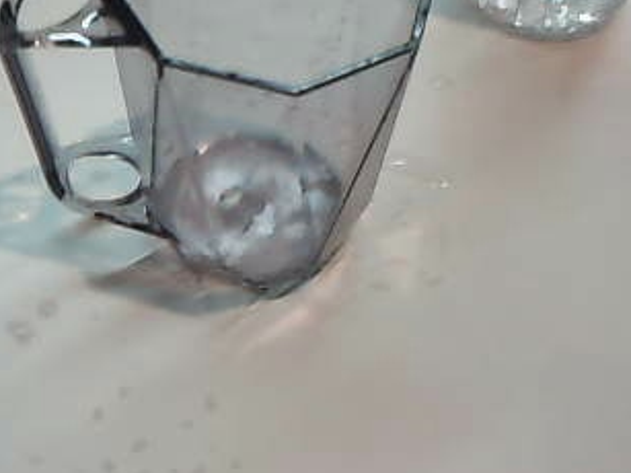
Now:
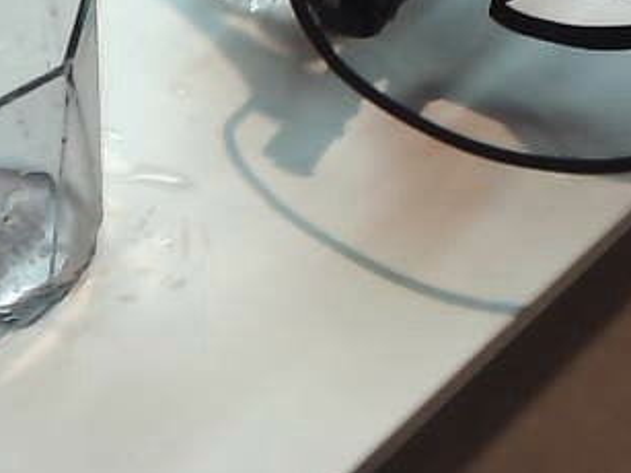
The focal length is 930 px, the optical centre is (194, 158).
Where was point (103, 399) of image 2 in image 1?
[353, 386]
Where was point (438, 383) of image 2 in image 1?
out of view
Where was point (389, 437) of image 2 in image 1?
out of view
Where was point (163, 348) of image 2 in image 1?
[416, 345]
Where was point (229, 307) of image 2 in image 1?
[487, 315]
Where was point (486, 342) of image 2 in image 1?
out of view
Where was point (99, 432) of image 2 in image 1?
[347, 418]
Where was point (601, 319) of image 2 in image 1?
out of view
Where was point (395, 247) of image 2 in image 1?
out of view
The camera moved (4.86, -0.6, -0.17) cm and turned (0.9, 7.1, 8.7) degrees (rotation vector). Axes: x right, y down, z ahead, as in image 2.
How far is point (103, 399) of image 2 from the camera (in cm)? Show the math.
Same point in image 1: (353, 386)
Lens distortion: small
Corrected for the turn = (353, 386) rotated by (-0.9, -7.1, -8.7) degrees = (270, 380)
Parallax in x = 270 - 103 = 167 px
Pixels from centre = 270 - 194 = 76 px
Depth = (focal length * move right - pixels from centre * move ahead) / parallax = (930 * 4.86 - 76 * (-0.17)) / 167 = (4519.8 - (-12.92)) / 167 = 4532.72 / 167 = 27.1 cm
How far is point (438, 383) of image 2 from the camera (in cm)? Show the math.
Same point in image 1: out of view, so can't triangulate
Depth ≈ 27.8 cm
